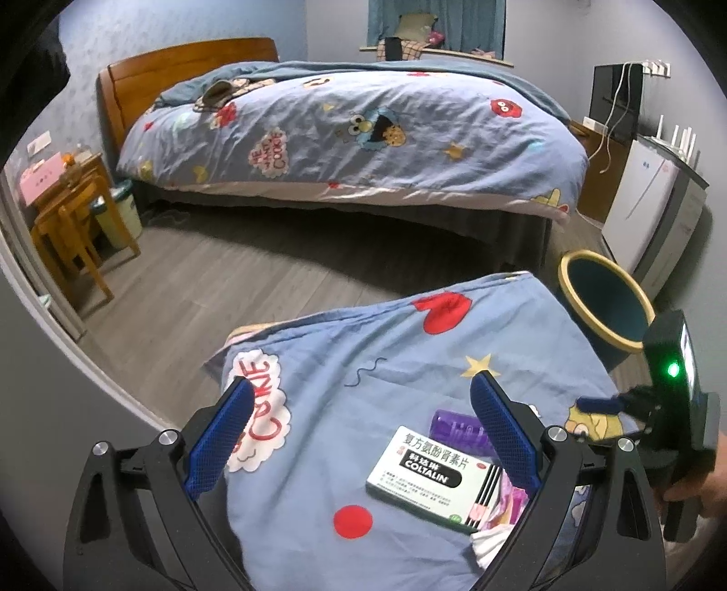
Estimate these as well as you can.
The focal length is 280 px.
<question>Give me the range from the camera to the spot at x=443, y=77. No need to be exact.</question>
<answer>Depth: 55 centimeters.</answer>
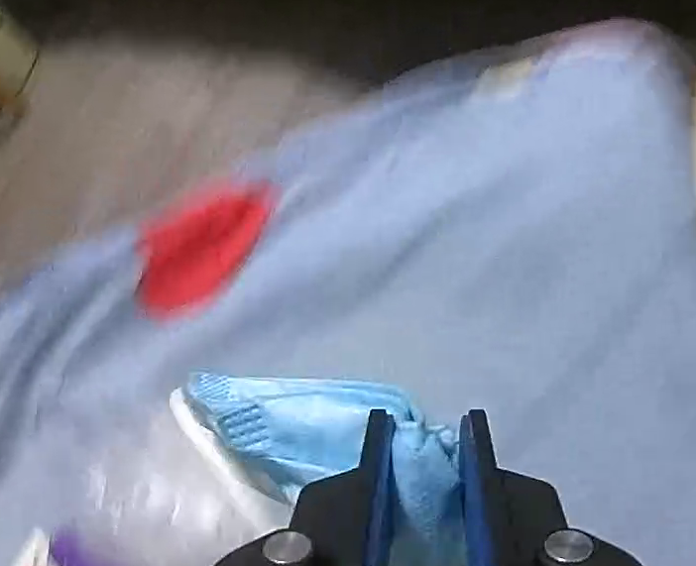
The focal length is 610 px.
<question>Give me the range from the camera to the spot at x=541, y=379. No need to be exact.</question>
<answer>Depth: 19 centimeters.</answer>
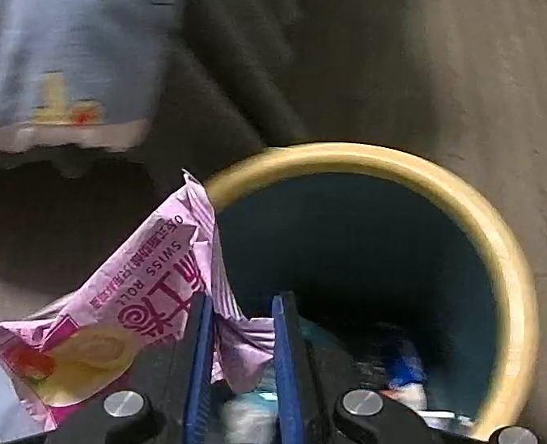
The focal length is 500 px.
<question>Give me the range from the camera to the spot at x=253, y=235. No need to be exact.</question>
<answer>Depth: 38 centimeters.</answer>
